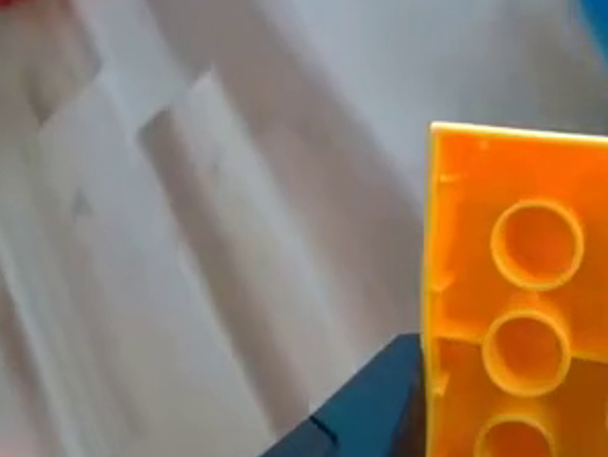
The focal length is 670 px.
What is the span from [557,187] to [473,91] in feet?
0.499

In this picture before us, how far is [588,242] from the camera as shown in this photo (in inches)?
3.14

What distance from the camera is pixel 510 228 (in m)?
0.084

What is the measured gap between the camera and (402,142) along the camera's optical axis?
23.5 centimetres

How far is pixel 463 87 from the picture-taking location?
22.7 cm

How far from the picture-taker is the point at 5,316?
1.047 feet

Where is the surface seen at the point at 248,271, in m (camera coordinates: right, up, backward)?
(-0.019, -0.016, -0.257)

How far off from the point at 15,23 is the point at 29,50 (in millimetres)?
20

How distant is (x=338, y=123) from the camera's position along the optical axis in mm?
250

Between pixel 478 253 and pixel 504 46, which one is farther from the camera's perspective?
pixel 504 46

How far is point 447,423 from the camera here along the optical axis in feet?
0.298

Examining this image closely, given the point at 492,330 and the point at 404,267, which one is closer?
the point at 492,330

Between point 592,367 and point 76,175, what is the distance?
27.2 cm

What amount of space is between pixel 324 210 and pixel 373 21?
0.242 feet

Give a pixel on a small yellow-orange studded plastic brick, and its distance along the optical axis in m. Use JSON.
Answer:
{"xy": [537, 351], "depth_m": 0.084}

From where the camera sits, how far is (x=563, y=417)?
8.4 cm

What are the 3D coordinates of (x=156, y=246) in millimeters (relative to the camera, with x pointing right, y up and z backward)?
(-56, -8, -283)

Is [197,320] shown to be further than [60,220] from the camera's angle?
No
